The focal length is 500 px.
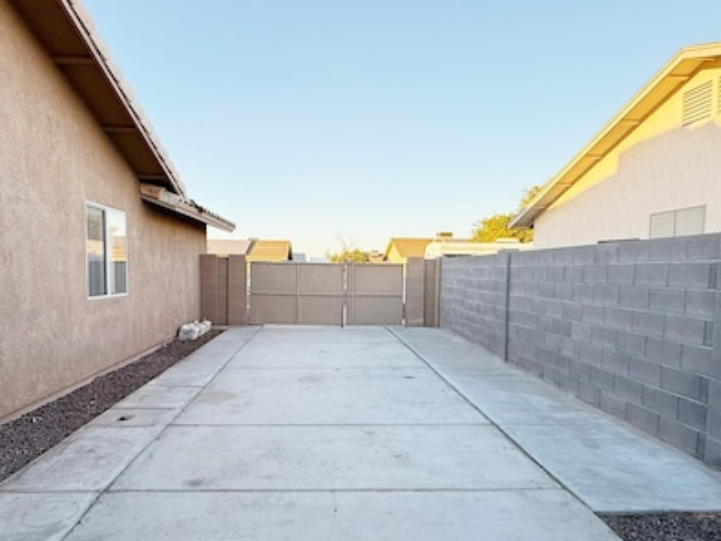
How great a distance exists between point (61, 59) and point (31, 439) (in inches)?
171

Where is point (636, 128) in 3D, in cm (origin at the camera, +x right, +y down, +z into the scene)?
(623, -317, 1226)

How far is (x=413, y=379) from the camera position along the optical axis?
7.26 metres

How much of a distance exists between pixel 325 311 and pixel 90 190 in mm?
8163

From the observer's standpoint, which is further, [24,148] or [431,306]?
[431,306]

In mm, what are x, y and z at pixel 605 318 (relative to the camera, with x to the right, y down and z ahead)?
(2742, 582, 5903)

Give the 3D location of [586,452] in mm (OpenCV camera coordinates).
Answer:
(1929, 1589, 4396)

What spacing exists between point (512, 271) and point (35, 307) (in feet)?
23.3

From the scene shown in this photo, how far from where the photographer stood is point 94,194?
6.85m

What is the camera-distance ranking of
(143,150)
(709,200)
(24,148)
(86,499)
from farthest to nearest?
(709,200)
(143,150)
(24,148)
(86,499)

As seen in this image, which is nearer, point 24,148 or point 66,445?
point 66,445

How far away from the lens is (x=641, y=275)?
5.31 meters

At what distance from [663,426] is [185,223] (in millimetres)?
10371

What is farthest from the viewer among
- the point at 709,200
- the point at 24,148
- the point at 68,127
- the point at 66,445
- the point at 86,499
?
the point at 709,200

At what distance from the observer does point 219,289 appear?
535 inches

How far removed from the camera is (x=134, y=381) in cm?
684

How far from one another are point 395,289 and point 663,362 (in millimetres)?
9667

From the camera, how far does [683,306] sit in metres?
4.64

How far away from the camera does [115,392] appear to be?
20.2 ft

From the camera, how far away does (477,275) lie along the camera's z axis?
35.2 feet

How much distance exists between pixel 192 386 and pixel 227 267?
7.41 metres

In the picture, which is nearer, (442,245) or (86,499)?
(86,499)

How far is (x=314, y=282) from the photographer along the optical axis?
1405 centimetres
